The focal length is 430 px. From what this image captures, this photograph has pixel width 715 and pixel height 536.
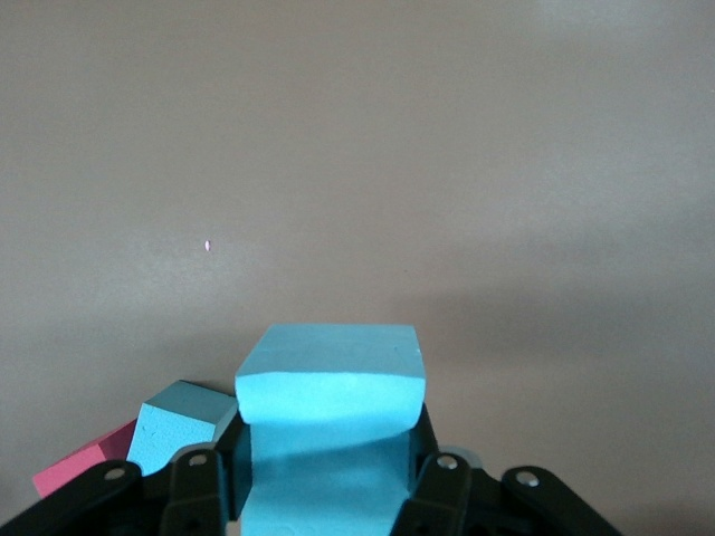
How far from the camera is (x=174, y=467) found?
111 millimetres

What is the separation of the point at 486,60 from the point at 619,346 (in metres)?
0.272

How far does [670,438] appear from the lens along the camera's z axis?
0.374 metres

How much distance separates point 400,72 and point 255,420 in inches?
12.82

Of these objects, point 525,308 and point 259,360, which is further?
point 525,308

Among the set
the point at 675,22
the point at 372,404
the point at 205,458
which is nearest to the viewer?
the point at 205,458

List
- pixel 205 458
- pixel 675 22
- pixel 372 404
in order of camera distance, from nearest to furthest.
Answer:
pixel 205 458 → pixel 372 404 → pixel 675 22

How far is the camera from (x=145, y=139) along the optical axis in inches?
14.87

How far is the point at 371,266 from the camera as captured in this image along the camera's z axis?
1.234 feet

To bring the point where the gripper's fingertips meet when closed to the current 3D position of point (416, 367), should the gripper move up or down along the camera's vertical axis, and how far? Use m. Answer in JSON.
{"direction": "up", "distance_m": 0.031}

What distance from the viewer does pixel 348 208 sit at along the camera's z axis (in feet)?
1.230

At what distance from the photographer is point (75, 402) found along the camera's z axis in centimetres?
38.8

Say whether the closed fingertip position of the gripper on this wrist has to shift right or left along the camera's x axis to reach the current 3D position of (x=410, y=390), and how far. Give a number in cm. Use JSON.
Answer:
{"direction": "right", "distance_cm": 2.6}

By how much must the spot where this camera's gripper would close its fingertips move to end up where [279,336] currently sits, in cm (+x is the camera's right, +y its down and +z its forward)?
(-2.1, -3.8, 0.1)

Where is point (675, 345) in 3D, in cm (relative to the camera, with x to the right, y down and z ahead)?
(27.2, 6.3, 37.1)

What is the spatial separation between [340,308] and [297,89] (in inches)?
7.60

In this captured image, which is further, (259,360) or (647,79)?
(647,79)

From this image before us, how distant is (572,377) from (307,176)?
0.948 ft

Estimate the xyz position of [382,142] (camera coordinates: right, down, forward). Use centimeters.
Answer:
(1.9, -11.2, 37.2)

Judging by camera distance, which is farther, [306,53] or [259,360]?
[306,53]

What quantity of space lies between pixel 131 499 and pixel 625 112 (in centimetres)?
42.9

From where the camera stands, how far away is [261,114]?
0.374 metres

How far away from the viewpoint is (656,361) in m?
0.372

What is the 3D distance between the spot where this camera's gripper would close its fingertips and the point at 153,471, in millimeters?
235

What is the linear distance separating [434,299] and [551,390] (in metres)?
0.130

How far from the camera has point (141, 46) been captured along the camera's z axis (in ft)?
1.231

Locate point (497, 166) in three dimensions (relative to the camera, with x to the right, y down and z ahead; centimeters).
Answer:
(11.7, -9.1, 37.0)
